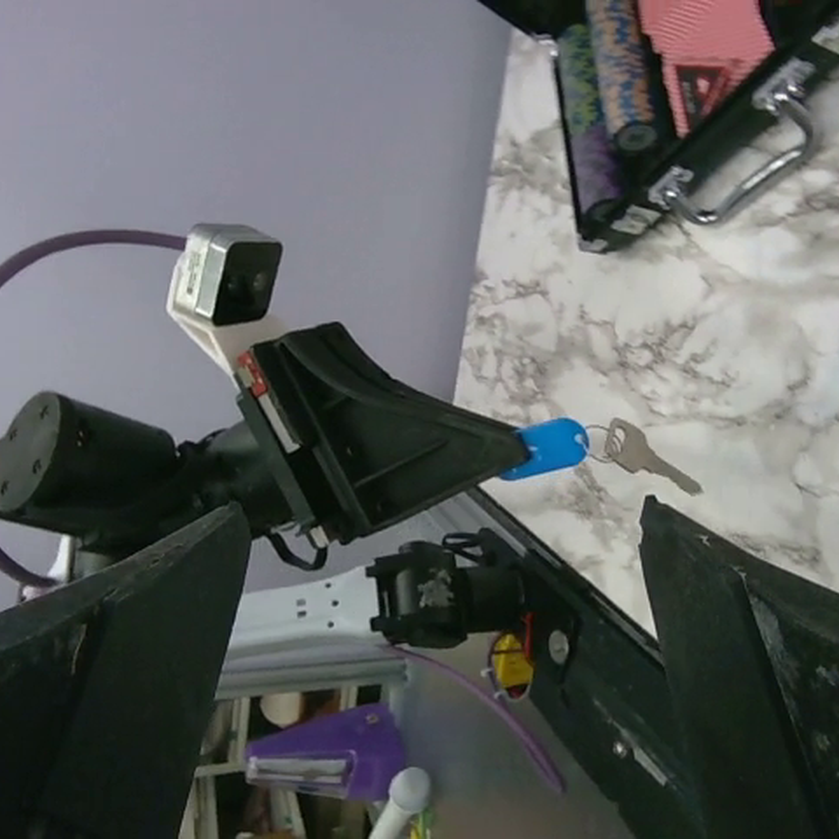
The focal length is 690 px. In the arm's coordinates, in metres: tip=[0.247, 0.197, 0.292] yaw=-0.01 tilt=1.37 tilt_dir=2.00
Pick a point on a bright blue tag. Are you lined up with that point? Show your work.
Bright blue tag: at (546, 448)
Spot straight below the gripper: right of the image
Gap right in the image ≈ -0.115 m
Gap up in the image ≈ 0.041 m
Image right, in the arm's axes = (cos(yaw), sin(yaw)) = (cos(-0.01), sin(-0.01)) = (1.000, -0.010)
Image up, in the arm's axes = (-sin(yaw), cos(yaw)) = (0.010, 1.000)
Move = gap right · image right + gap up · image up = -0.115 · (1.000, -0.010) + 0.041 · (0.010, 1.000) = (-0.115, 0.042) m
Target = tip + move = (0.247, 0.197) + (-0.115, 0.042) = (0.132, 0.239) m
Length of the move = √((-0.115)² + 0.042²) = 0.122 m
Lined up (within 0.02 m)? 0.122 ≥ 0.02, so no
